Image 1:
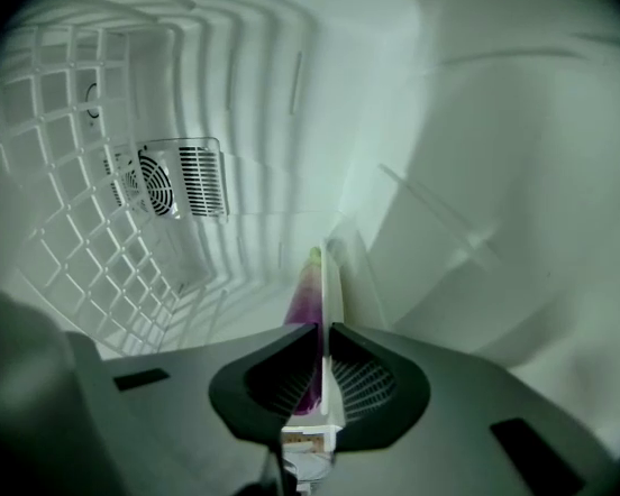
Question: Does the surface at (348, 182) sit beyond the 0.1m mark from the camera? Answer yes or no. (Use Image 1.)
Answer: Yes.

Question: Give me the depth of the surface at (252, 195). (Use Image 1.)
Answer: About 0.185m.

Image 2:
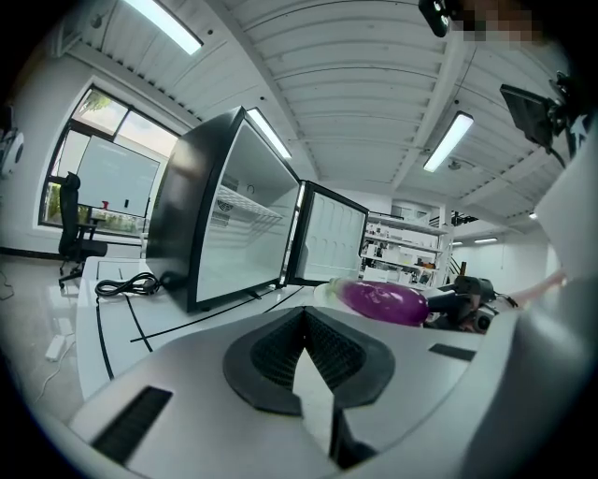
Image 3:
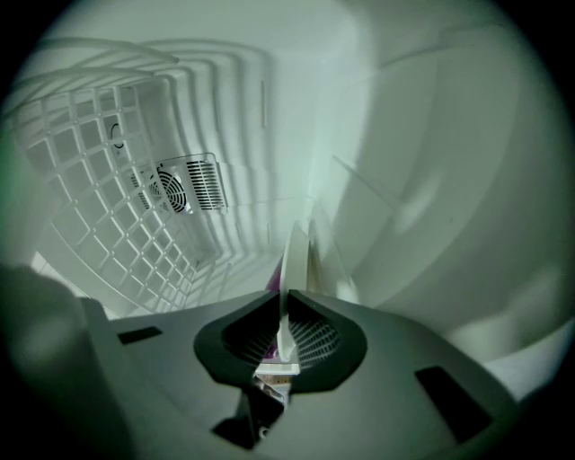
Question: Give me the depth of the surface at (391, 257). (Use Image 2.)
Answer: About 2.660m.

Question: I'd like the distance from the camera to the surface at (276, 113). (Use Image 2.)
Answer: About 1.747m.

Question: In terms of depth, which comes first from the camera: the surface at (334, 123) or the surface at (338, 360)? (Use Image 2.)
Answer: The surface at (338, 360).

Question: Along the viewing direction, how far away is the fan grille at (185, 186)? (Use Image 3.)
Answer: About 0.182m.

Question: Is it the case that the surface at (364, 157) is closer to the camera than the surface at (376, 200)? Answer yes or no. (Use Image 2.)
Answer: Yes.

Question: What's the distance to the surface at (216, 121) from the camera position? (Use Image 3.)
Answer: About 0.132m.

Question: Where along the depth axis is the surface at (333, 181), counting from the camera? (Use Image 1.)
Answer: About 0.169m.

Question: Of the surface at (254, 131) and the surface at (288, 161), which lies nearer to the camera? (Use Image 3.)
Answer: The surface at (254, 131).

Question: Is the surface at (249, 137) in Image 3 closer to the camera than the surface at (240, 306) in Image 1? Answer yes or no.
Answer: Yes.

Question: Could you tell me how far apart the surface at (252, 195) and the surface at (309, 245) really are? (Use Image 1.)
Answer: About 0.097m.

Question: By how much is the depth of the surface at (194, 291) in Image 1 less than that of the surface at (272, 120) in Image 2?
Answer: 1.651m.

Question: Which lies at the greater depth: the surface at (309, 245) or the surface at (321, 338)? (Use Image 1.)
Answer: The surface at (309, 245).

